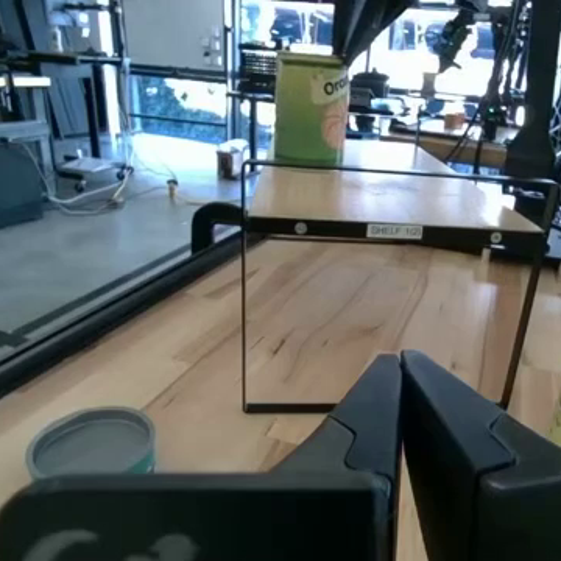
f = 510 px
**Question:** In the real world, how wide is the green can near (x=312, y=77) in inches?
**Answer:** approx. 2.4 in

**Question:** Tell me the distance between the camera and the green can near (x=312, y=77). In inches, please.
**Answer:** approx. 16.6 in

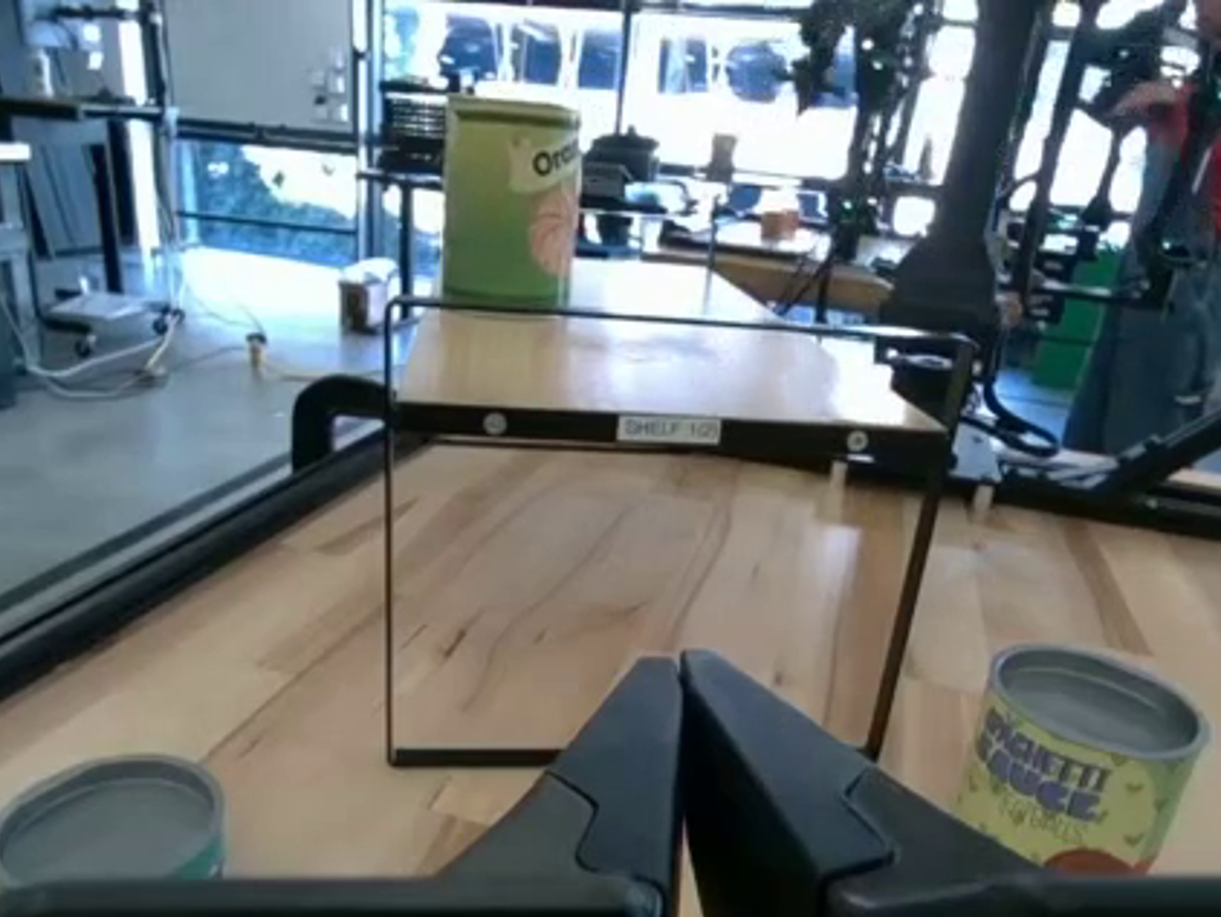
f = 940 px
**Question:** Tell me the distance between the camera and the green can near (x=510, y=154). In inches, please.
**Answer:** approx. 16.7 in

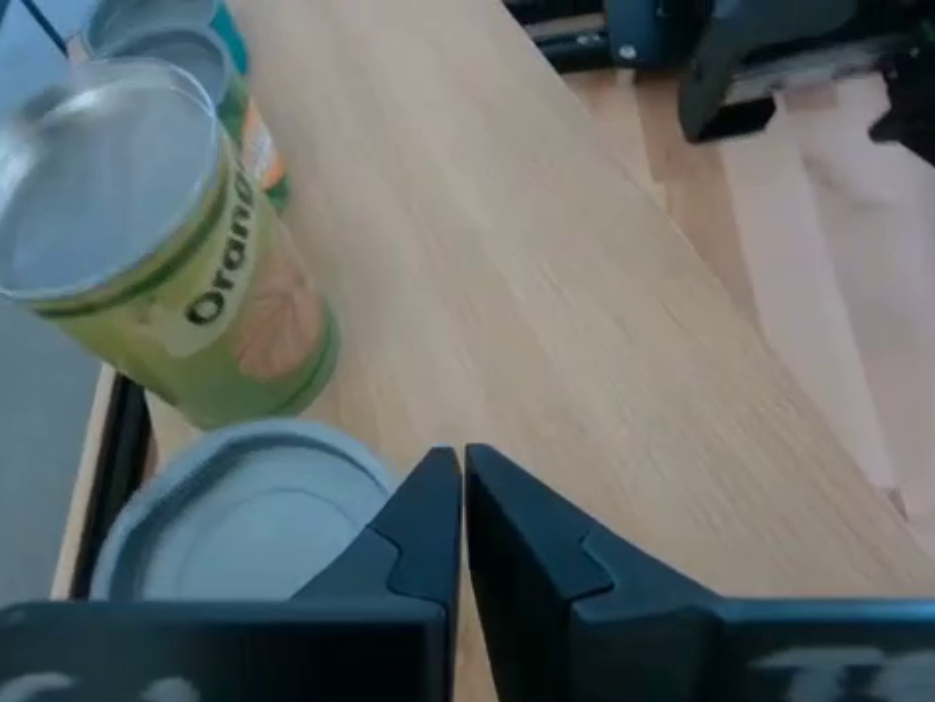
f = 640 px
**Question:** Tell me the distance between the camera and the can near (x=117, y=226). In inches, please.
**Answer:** approx. 5.5 in

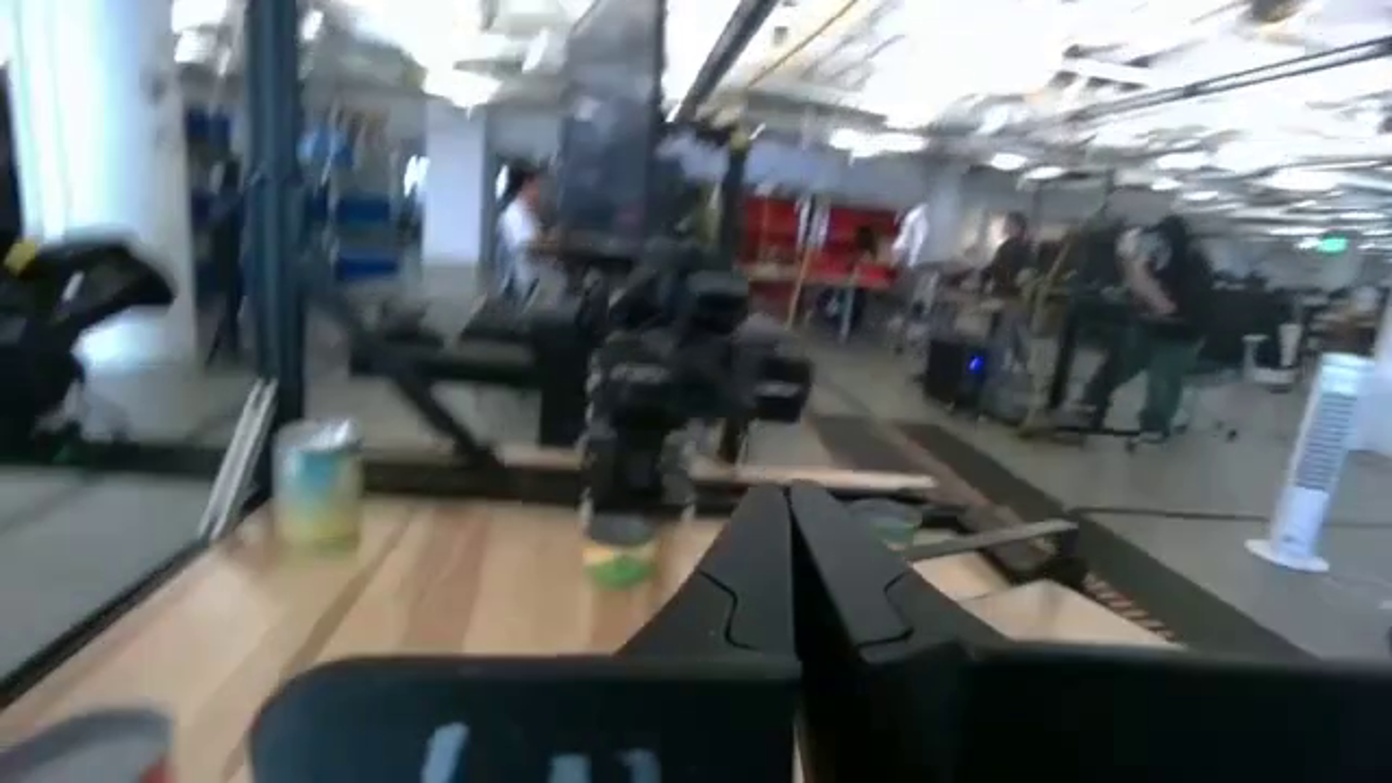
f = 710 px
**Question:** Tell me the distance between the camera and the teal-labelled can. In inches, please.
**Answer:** approx. 23.0 in

